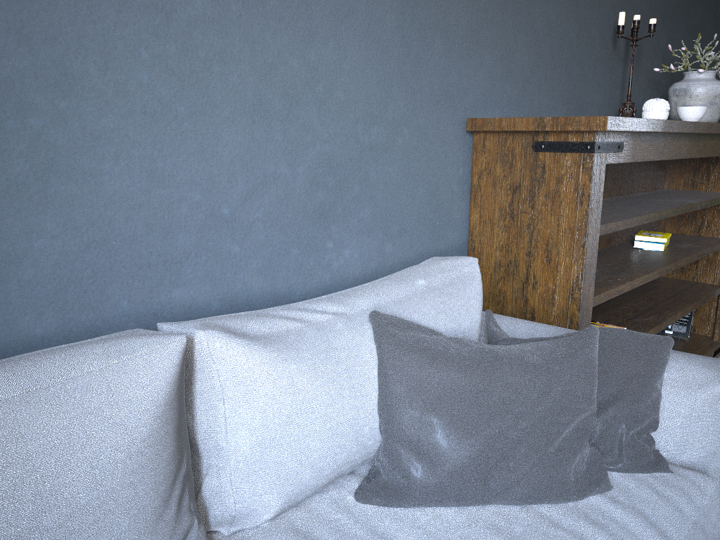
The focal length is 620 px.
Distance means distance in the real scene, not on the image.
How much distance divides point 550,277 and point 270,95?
3.31ft

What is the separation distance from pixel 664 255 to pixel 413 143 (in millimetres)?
1486

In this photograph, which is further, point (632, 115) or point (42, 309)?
point (632, 115)

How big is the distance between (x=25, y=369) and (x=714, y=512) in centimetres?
130

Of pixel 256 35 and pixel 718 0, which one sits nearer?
pixel 256 35

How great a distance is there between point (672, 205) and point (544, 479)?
177 cm

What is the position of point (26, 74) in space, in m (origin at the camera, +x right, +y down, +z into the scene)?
(-0.57, -0.35, 1.06)

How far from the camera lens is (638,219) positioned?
7.12 ft

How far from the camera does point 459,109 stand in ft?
6.46

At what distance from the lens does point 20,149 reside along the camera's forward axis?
1.07 metres

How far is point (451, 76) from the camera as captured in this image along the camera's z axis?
1.91 m

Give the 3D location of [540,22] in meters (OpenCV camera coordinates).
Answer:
(0.65, -0.92, 2.24)

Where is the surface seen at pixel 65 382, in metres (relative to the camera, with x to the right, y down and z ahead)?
(-0.42, 0.15, 0.89)

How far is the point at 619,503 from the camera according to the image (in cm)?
123

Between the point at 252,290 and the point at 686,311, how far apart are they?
2163 mm

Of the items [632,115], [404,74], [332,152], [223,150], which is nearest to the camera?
[223,150]

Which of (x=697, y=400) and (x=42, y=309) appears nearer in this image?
(x=42, y=309)

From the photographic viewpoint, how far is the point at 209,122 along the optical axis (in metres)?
1.33

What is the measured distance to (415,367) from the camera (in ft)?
3.95

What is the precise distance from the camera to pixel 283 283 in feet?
5.09

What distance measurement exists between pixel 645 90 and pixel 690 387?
6.95 feet

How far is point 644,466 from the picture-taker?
52.1 inches

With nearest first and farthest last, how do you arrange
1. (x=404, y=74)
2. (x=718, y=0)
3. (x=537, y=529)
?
(x=537, y=529), (x=404, y=74), (x=718, y=0)
